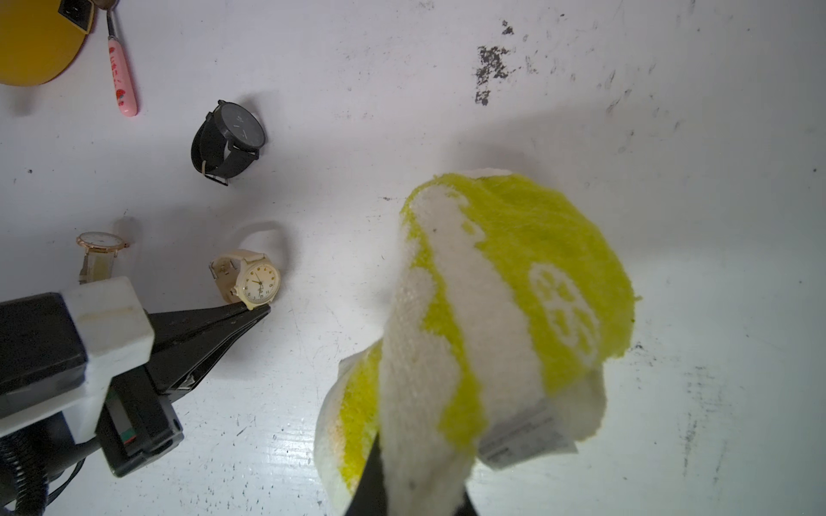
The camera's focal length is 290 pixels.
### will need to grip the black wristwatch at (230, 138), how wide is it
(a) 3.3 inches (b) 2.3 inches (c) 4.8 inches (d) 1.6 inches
b

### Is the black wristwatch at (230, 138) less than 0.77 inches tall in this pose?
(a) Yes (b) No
b

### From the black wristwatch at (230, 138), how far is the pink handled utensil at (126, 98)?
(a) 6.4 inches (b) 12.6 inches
a

